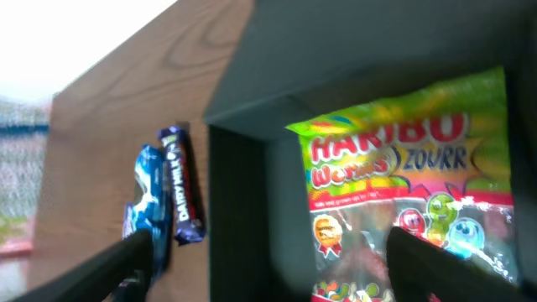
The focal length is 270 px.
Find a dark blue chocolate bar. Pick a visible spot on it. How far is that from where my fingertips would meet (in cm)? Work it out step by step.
Where the fingertips would meet: at (265, 249), depth ≈ 9.5 cm
Dark blue chocolate bar: at (189, 231), depth ≈ 29.6 cm
Forward = object depth - fingertip depth = 29.6 - 9.5 = 20.1 cm
Right of the fingertips ≈ -8.3 cm
Down from the fingertips ≈ 5.4 cm
Total distance = √(forward² + right² + down²) = √(20.1² + (-8.3)² + 5.4²) = 22.4 cm
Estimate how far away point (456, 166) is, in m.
0.164
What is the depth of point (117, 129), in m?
0.477
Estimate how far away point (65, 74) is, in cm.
67.4
